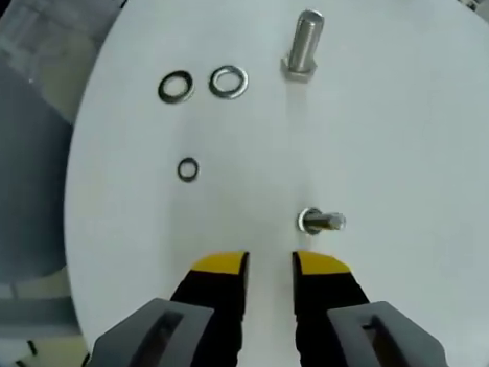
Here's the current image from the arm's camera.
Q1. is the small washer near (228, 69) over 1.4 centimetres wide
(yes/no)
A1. Yes

